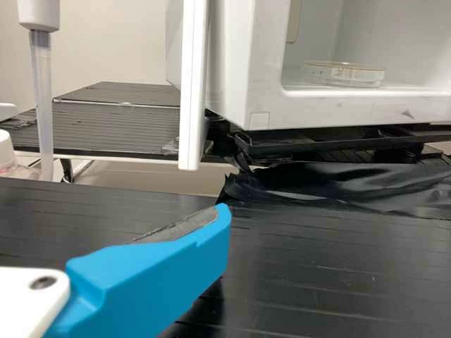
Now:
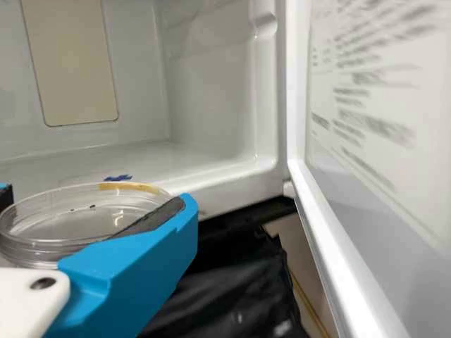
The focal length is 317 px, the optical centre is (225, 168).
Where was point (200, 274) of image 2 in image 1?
[396, 161]
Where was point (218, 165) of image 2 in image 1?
[412, 84]
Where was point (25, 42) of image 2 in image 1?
out of view
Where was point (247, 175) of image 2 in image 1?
[449, 92]
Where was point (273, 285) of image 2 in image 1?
out of view
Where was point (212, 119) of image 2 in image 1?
[400, 47]
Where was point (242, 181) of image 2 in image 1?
[445, 96]
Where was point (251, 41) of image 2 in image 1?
out of view
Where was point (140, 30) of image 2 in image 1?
out of view
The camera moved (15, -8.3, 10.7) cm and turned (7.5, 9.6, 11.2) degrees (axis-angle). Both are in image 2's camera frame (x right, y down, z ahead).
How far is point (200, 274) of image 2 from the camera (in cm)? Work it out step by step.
Same point in image 1: (396, 161)
Lens distortion: small
Without the rotation = (396, 161) rotated by (-7.5, -9.6, -11.2) degrees = (332, 176)
Parallax in x = 332 - 200 = 132 px
Pixels from centre = 332 - 225 = 107 px
Depth = (focal length * move right - pixels from centre * move ahead) / parallax = (317 * 15 - 107 * 10.7) / 132 = (4755 - 1144.9) / 132 = 3610.1 / 132 = 27.3 cm
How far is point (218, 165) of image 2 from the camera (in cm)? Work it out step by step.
Same point in image 1: (412, 84)
Lens distortion: small
Without the rotation = (412, 84) rotated by (-7.5, -9.6, -11.2) degrees = (329, 105)
Parallax in x = 329 - 218 = 111 px
Pixels from centre = 329 - 225 = 104 px
Depth = (focal length * move right - pixels from centre * move ahead) / parallax = (317 * 15 - 104 * 10.7) / 111 = (4755 - 1112.8) / 111 = 3642.2 / 111 = 32.8 cm
